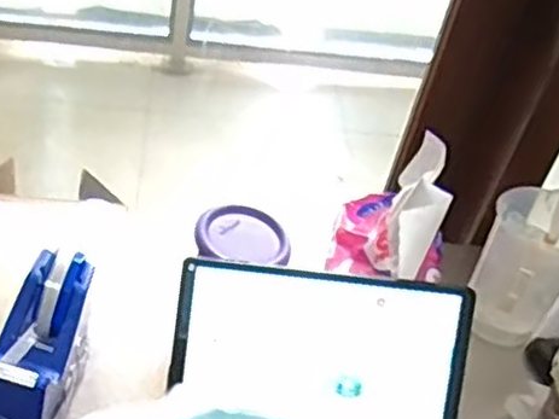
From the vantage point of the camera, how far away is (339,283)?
0.658m

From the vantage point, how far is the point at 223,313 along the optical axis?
64.5cm

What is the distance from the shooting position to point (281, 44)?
272.0cm

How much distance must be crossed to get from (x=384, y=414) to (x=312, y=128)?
1.883 metres

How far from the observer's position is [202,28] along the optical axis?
2657mm

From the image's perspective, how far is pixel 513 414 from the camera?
73.0cm

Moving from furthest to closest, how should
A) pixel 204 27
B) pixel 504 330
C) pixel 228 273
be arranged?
1. pixel 204 27
2. pixel 504 330
3. pixel 228 273

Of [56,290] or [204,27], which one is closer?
[56,290]

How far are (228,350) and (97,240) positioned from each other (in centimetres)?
51.1

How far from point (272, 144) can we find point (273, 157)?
6.5 cm

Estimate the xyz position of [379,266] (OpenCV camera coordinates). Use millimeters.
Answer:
(88, 52, 728)

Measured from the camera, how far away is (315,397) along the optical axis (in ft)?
2.188

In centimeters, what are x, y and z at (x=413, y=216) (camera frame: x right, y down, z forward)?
(10.7, 0.7, 66.5)

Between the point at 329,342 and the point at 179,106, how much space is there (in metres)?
1.986

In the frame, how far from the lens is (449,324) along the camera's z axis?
67.0 centimetres

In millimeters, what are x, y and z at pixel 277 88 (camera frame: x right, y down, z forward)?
(-13, -390, 2610)

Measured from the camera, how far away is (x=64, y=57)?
8.498ft

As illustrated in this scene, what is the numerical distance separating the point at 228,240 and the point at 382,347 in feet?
0.516

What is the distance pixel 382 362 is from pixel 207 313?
0.152 meters

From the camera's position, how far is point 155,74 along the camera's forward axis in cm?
262.1

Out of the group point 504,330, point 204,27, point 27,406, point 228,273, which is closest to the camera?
point 27,406

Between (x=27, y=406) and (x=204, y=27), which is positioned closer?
(x=27, y=406)
